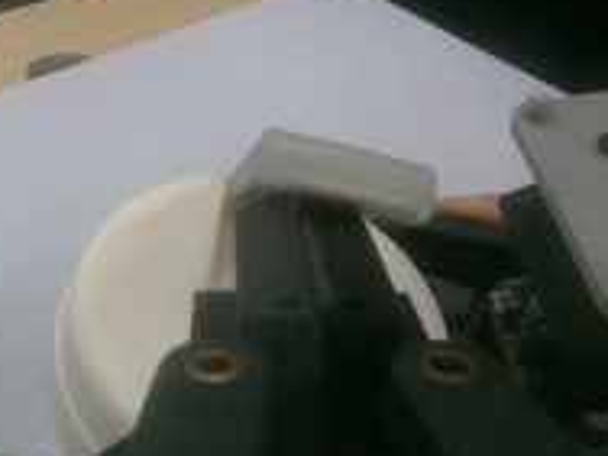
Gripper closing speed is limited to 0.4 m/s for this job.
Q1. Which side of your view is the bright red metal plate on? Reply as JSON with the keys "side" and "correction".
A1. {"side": "right", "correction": "The plate is grey, not bright red."}

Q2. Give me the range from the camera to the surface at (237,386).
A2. ~6.9 cm

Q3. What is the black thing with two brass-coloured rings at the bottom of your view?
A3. It looks like my own gripper, with its black jaws reaching into the view.

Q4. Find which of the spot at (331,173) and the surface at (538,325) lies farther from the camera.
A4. The surface at (538,325)

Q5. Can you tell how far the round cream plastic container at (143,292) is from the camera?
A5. ~13.4 cm

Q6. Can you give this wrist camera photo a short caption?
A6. Black gripper at a translucent angled piece

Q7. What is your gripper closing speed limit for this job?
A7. My gripper closing speed is limited to 0.4 m/s.

